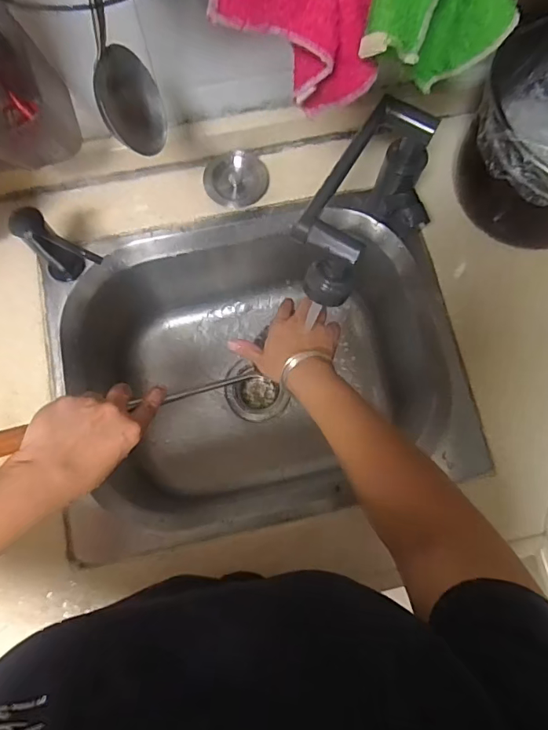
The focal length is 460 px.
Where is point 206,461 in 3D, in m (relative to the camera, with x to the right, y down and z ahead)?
(-0.105, 0.152, 0.722)

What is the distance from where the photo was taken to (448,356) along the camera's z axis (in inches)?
22.82

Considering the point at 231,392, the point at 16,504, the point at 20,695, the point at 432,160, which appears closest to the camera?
the point at 20,695

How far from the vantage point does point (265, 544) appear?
50.5 centimetres

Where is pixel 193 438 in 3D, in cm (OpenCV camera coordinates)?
(-12.8, 11.7, 73.6)

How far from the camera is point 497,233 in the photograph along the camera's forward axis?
637 millimetres

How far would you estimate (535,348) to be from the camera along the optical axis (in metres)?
0.583

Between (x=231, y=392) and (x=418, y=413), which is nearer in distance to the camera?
(x=418, y=413)

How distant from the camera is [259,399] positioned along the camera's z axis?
2.687ft

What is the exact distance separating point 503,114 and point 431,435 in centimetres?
36.5

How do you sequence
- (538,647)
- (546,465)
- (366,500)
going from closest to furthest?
(538,647)
(366,500)
(546,465)

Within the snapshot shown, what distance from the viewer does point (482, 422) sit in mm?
555

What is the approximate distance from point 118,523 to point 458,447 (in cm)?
41.1

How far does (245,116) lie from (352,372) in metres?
0.415

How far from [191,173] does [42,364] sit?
316 millimetres

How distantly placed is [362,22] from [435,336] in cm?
38.3

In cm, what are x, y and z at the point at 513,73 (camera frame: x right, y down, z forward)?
(25.4, -30.9, 48.8)

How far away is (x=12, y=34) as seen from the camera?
41.5cm

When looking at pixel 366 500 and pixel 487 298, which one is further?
pixel 487 298

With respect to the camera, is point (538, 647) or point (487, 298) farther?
point (487, 298)

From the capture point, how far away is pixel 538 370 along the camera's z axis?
573 mm

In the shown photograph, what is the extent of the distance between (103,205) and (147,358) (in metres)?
0.246

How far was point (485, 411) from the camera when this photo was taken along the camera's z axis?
55.7 centimetres
